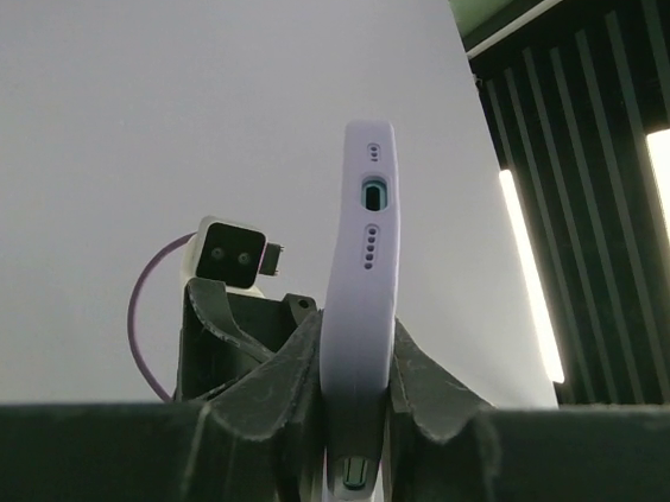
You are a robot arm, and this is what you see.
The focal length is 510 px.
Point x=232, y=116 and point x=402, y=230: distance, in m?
Roughly 0.335 meters.
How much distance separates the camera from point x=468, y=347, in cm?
I'd estimate 91.6 centimeters.
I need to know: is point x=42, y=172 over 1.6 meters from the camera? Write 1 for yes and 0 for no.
0
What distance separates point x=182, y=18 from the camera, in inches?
The depth is 31.0 inches.
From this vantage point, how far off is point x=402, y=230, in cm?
Roughly 88.1 centimeters from the viewpoint.
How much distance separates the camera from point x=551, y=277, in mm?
Somewhere near 2675 millimeters.
